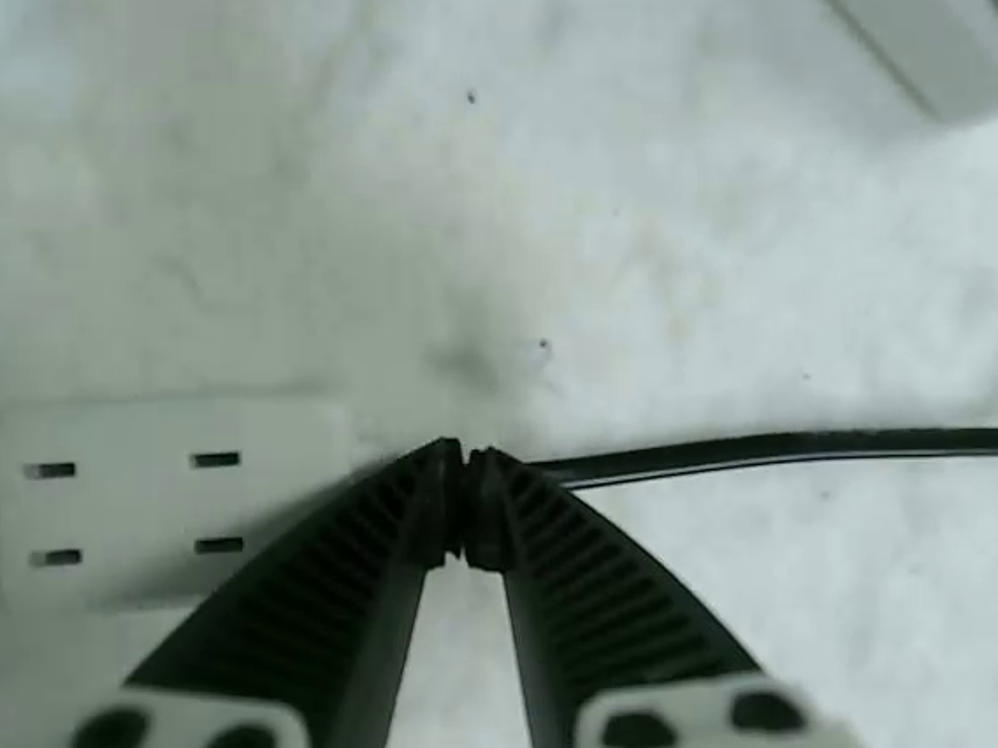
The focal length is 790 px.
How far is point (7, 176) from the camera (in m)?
0.12
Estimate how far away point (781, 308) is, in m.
0.13
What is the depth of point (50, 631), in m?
0.13
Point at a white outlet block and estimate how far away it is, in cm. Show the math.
Pixel: (164, 497)
Edges: (180, 398), (192, 596)
Size in pixels = √((192 − 180)² + (596 − 398)²) = 198 px
Physical size ≈ 3.1 cm
Depth = focal length × physical size ÷ size in pixels = 790 × 3.1 ÷ 198 = 12.4 cm
